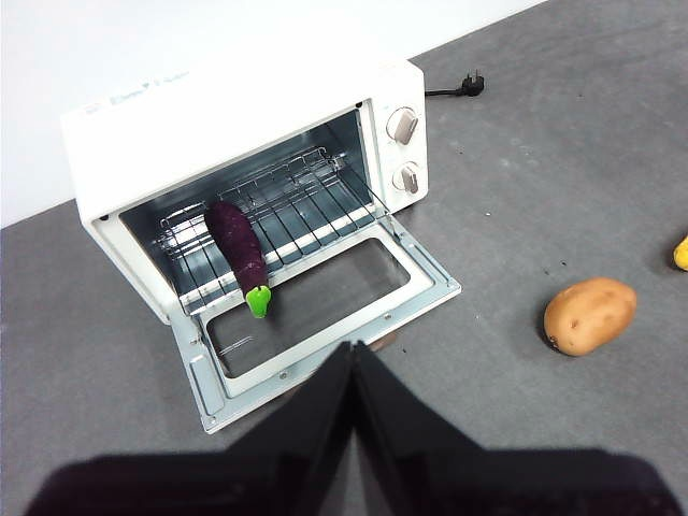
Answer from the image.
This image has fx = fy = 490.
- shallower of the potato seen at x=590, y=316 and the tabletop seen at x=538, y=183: potato
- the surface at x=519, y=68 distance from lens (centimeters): 83.6
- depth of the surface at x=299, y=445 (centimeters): 8.0
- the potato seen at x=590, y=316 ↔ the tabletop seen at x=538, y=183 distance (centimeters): 25.3
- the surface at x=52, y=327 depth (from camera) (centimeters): 62.6
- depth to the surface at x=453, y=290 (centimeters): 51.8
